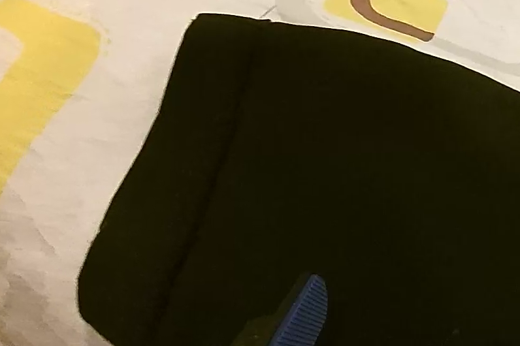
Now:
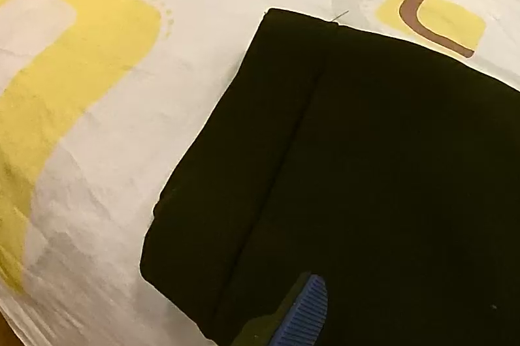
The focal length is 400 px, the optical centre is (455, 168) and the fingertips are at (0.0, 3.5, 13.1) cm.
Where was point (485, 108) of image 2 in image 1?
[440, 97]
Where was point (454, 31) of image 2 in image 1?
[411, 14]
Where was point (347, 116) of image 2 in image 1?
[276, 121]
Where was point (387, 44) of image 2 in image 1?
[324, 37]
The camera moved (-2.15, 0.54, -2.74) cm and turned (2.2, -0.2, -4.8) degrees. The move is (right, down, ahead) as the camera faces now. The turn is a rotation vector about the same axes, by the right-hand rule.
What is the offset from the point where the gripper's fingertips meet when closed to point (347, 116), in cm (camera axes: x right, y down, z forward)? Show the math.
Same point in image 1: (276, 121)
Lens distortion: too large to triangulate
Depth ≈ 18.3 cm
Right of the camera ≈ -5.1 cm
Down from the camera ≈ -2.5 cm
From the fingertips = (right, down, depth) − fingertips = (-5.1, -2.5, 18.3) − (0.0, 3.5, 13.1) = (-5.1, -6.0, 5.2) cm
Would closing now pinch that exact spot? no
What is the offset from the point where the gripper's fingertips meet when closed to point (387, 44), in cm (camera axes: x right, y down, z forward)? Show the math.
Same point in image 1: (324, 37)
Lens distortion: too large to triangulate
Depth ≈ 20.5 cm
Right of the camera ≈ -3.7 cm
Down from the camera ≈ -6.7 cm
From the fingertips = (right, down, depth) − fingertips = (-3.7, -6.7, 20.5) − (0.0, 3.5, 13.1) = (-3.7, -10.2, 7.4) cm
Would closing now pinch that exact spot? no
